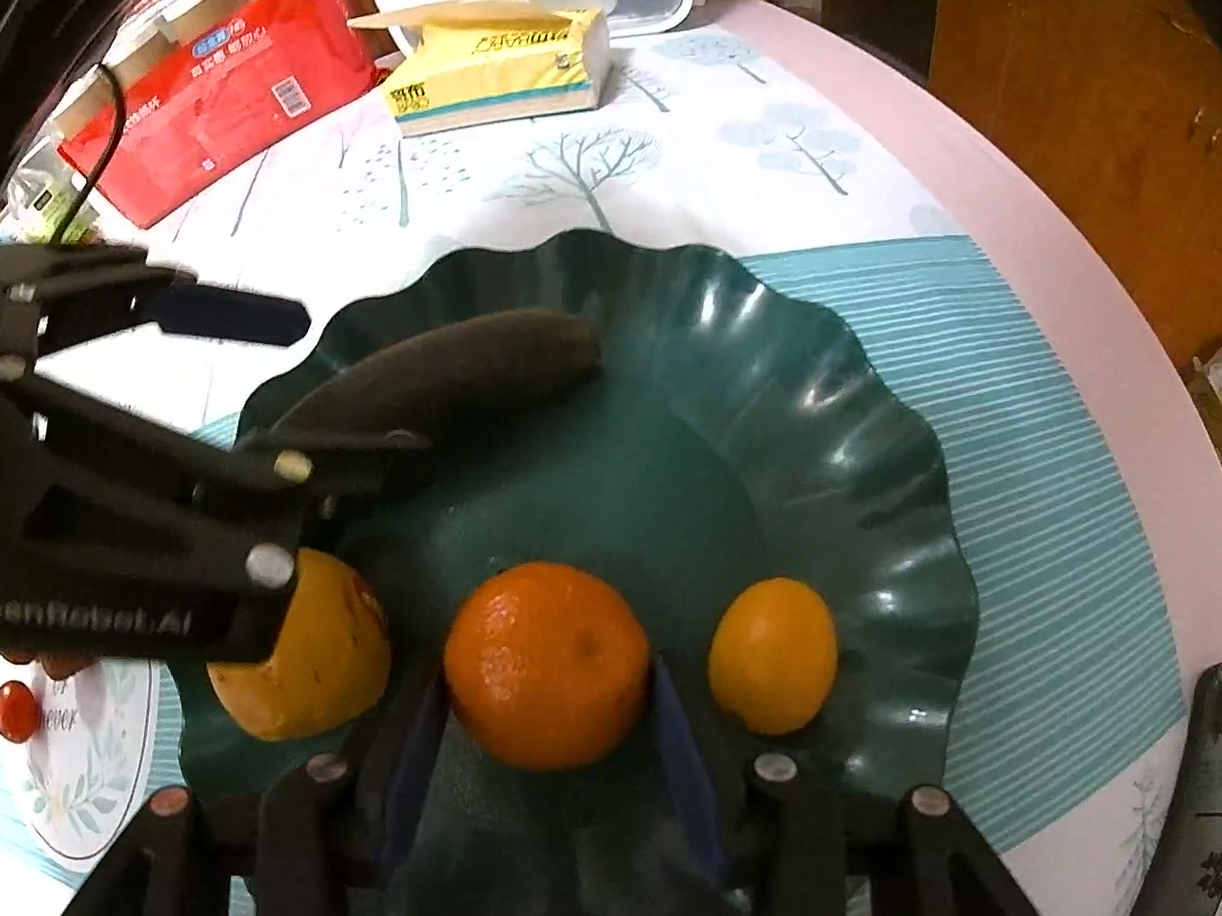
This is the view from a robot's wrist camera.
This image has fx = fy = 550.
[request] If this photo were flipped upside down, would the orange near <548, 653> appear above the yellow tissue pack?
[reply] Yes
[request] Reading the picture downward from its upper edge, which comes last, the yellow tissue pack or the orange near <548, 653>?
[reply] The orange
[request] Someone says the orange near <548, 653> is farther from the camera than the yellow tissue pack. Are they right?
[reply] No
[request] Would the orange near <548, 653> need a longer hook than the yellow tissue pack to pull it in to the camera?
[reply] No
